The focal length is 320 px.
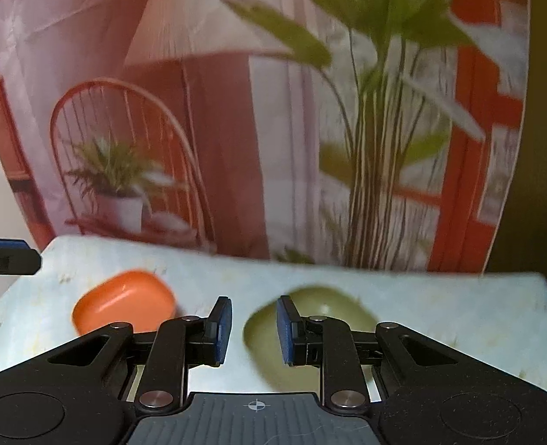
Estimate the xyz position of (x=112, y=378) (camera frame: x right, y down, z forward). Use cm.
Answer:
(-3.6, 3.5, 6.1)

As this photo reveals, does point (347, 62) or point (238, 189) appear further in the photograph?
point (238, 189)

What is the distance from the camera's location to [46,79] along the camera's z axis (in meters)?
0.529

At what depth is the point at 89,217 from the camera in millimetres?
721

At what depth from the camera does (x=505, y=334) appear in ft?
1.129

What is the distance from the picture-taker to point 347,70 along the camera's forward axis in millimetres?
393

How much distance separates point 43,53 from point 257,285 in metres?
0.650

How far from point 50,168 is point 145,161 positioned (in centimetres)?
33.7

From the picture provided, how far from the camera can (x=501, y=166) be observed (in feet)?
1.262

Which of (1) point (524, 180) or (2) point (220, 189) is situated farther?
(2) point (220, 189)

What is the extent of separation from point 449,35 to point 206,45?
34.0 cm

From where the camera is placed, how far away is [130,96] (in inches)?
19.80

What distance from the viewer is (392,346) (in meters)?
0.076

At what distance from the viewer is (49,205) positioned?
0.755m

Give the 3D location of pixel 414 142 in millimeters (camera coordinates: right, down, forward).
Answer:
(197, -111, 415)

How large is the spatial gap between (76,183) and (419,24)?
75.3 cm

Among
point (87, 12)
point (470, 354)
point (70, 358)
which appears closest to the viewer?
point (70, 358)
